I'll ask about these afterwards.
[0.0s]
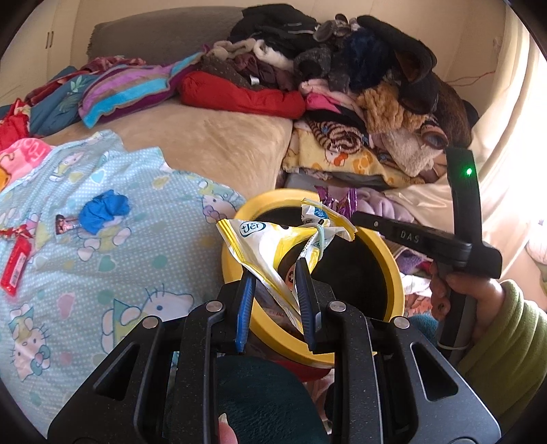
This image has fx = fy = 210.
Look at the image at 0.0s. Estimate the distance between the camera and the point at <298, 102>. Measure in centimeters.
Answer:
76.7
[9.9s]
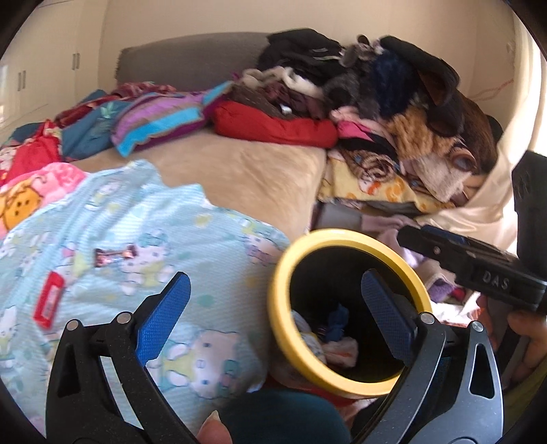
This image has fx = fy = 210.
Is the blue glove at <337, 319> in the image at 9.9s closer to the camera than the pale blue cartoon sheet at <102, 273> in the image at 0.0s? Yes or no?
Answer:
no
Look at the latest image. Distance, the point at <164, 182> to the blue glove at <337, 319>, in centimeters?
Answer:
51.4
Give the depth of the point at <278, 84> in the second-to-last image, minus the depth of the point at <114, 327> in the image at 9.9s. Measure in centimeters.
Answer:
73.7
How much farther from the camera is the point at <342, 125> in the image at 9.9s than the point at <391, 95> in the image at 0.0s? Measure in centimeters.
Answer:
18.7
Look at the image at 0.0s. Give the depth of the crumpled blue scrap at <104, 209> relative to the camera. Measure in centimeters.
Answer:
23.8
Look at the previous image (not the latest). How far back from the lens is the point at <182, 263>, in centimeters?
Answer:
24.1
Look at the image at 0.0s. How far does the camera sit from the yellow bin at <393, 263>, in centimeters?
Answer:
30.4
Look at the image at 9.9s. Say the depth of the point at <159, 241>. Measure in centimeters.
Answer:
30.9
